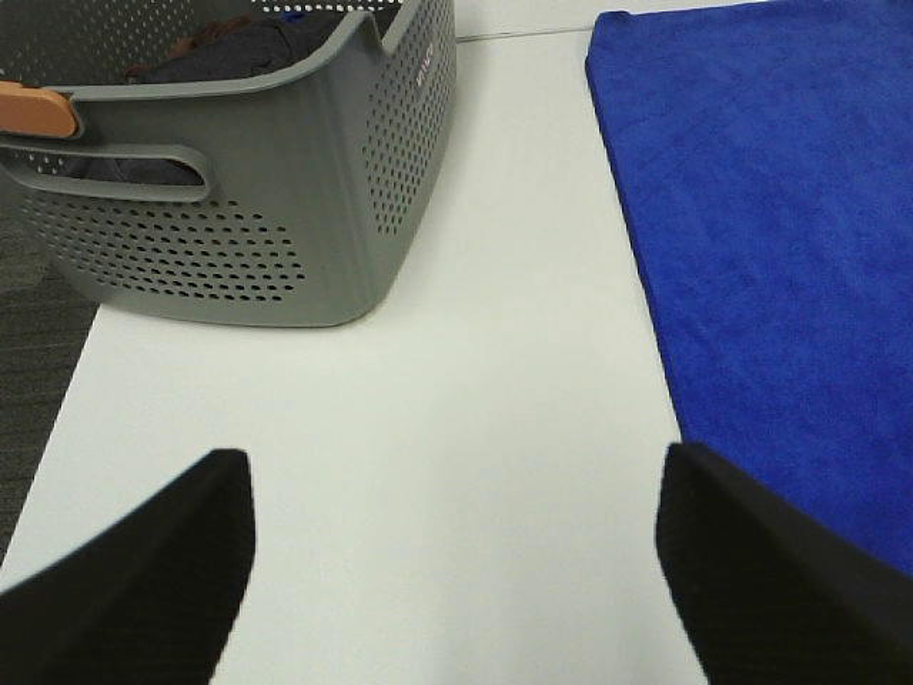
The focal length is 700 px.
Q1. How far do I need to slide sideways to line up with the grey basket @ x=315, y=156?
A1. Close to 6.6cm left.

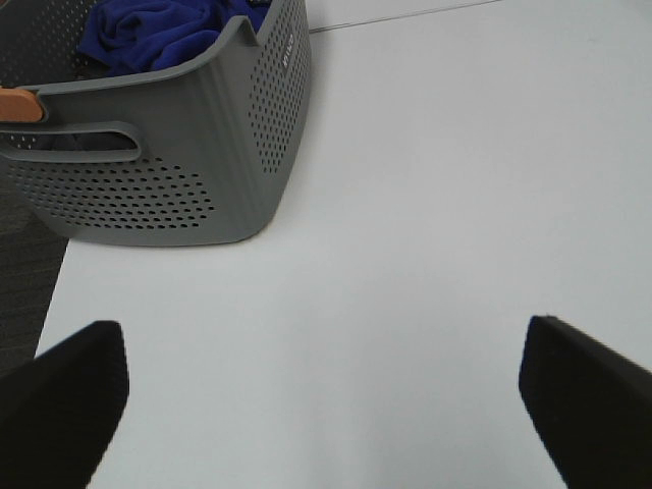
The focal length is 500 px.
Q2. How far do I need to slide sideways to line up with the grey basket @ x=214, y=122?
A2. Close to 7.4cm left.

